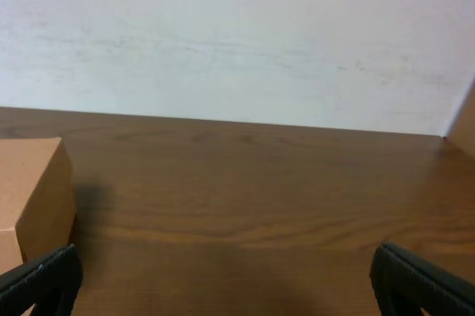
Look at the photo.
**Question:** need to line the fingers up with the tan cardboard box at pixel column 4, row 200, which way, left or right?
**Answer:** left

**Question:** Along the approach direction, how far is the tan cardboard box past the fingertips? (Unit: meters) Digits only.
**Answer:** 0.102

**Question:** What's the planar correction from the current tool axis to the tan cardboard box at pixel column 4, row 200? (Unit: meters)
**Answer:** left by 0.153, then down by 0.040

